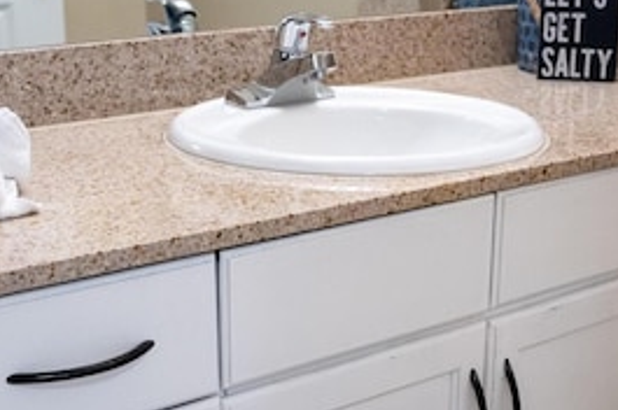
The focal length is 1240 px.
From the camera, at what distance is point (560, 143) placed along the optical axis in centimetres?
166

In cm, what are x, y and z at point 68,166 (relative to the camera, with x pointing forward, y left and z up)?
(151, 29, 5)

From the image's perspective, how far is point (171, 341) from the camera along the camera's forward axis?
127 cm

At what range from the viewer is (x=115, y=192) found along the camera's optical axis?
54.9 inches

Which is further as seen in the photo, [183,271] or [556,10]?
[556,10]

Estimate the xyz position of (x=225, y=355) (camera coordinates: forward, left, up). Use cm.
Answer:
(131, 9, -16)

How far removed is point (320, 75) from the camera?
70.6 inches

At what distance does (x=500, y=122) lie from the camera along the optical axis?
1.73 metres

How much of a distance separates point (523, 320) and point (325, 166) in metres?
0.35

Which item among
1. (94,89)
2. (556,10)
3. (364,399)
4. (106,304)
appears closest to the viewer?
(106,304)

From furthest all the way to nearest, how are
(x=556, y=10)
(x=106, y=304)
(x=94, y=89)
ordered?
(x=556, y=10) → (x=94, y=89) → (x=106, y=304)

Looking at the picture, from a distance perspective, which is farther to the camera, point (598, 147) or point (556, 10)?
point (556, 10)

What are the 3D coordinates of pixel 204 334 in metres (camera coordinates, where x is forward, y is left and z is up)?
(1.29, 0.11, -0.14)

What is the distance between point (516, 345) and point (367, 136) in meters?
0.40

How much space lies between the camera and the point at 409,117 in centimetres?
182

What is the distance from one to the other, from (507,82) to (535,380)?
0.63 metres

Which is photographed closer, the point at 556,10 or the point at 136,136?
the point at 136,136

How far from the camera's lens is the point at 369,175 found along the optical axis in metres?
1.45

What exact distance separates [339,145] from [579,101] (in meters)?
0.42

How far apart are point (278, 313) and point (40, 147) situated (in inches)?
17.7

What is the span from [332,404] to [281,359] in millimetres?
102

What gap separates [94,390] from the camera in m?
1.22

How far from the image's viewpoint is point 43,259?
1156mm
